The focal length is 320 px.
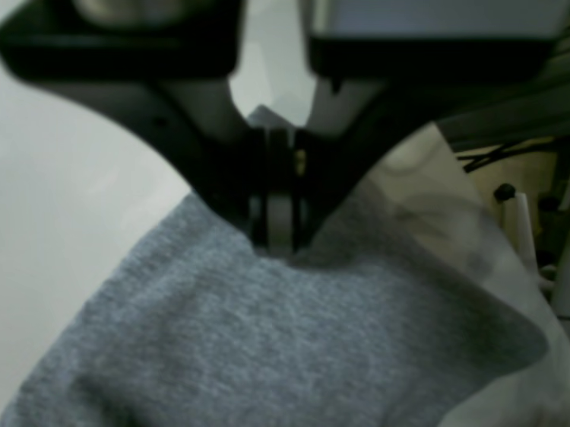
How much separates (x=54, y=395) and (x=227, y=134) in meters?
0.133

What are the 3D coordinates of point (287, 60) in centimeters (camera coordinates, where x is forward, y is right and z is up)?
(18.0, 0.1, 8.6)

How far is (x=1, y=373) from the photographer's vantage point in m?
0.125

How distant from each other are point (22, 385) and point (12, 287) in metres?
0.040

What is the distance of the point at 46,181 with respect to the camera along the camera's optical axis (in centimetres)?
13.1

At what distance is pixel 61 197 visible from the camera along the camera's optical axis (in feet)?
0.439

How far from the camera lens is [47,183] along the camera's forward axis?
0.132 m

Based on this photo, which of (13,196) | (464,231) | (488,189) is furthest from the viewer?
(488,189)

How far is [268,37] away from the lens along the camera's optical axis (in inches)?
6.89

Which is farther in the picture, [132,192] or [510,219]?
[510,219]

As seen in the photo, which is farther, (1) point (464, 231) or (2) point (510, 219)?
(2) point (510, 219)

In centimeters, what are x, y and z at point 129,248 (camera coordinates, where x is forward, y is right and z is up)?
(14.5, -7.2, -1.6)

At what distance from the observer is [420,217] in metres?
0.222

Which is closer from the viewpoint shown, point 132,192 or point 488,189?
point 132,192

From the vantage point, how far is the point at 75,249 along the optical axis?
136 millimetres

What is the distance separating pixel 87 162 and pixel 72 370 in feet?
0.286

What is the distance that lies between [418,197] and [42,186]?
0.696ft

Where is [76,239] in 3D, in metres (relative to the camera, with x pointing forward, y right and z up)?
(0.136, -0.090, -0.011)

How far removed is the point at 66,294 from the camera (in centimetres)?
13.5

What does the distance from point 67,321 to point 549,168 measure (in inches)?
80.22

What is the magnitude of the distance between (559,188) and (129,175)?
202.1 centimetres

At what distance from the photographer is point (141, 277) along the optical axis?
140 mm

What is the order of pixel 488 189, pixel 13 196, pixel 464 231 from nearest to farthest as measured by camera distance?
pixel 13 196, pixel 464 231, pixel 488 189
